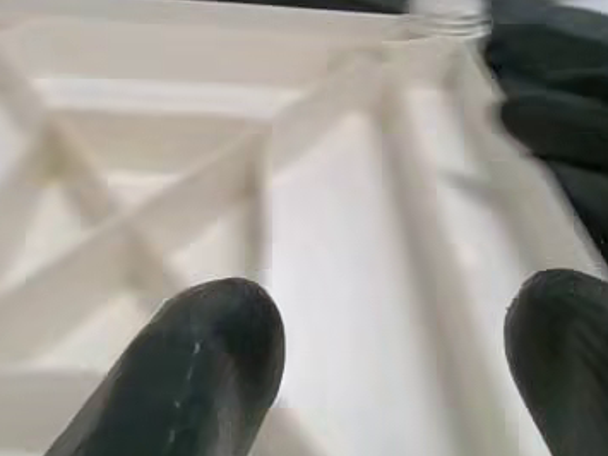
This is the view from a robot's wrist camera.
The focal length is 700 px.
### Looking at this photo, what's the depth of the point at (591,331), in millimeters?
75 millimeters

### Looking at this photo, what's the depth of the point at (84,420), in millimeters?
65 millimeters

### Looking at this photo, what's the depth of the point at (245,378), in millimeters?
83 millimeters

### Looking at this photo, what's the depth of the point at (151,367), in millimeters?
70 millimeters

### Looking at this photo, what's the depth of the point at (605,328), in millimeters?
73 millimeters

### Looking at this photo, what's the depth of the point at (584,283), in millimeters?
85 millimeters

